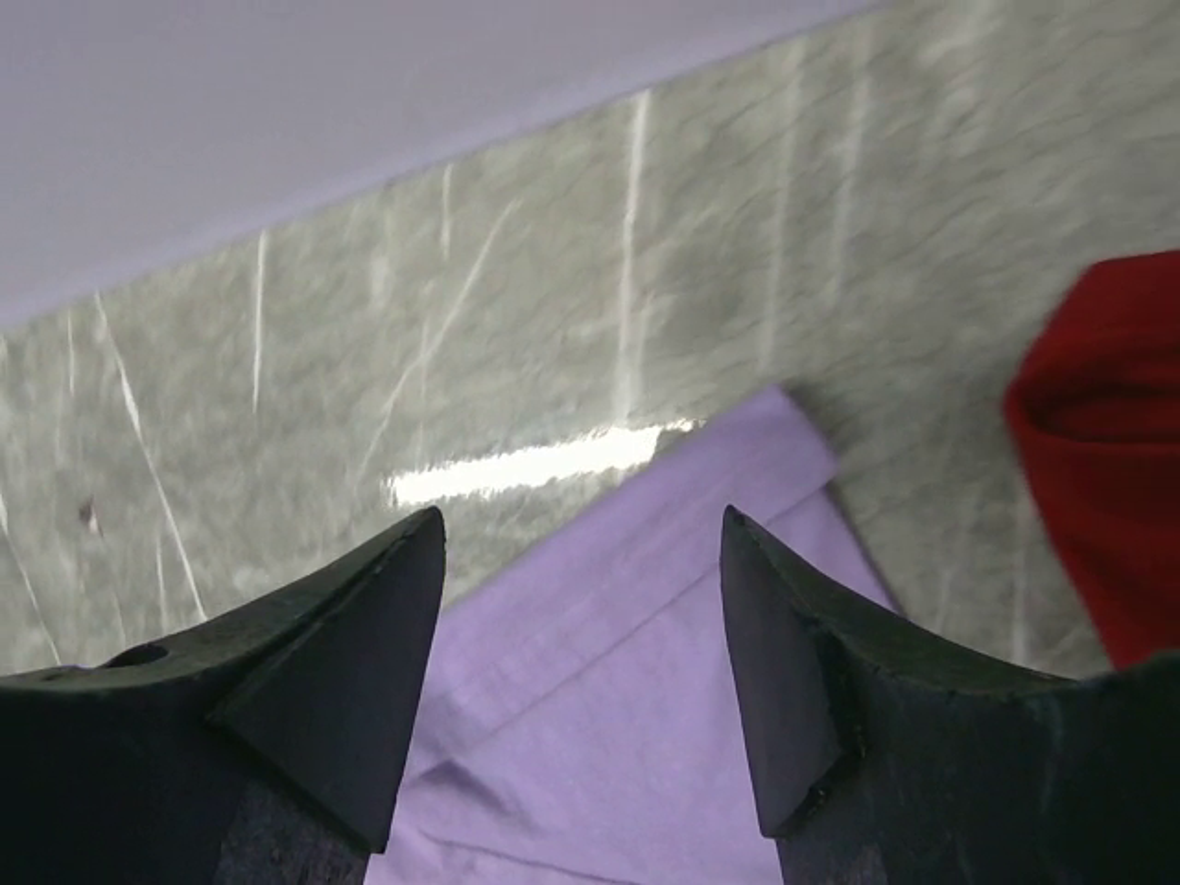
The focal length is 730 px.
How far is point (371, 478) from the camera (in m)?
0.261
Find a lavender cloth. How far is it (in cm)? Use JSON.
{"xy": [579, 755], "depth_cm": 24.3}
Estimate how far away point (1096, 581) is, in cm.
17.6
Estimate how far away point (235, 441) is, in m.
0.282
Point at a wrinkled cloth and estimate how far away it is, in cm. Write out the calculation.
Pixel: (1092, 404)
Opposite edges: (1092, 268), (1092, 618)
Apparent size = 618 - 268 = 350 px
Actual size ~ 8.7 cm
Depth = focal length * actual size / apparent size = 730 * 8.7 / 350 = 18.1 cm
